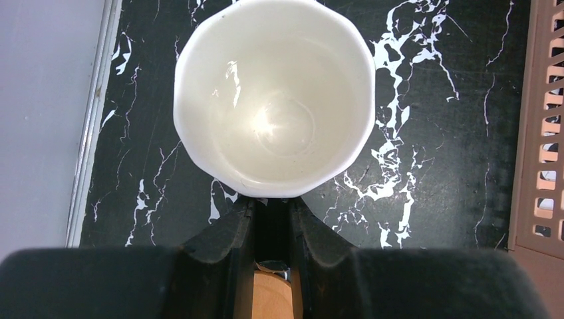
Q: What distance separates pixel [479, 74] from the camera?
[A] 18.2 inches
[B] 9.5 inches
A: B
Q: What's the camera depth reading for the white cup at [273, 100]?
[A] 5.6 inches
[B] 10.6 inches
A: A
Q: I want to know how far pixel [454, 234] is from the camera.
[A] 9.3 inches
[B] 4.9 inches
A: A
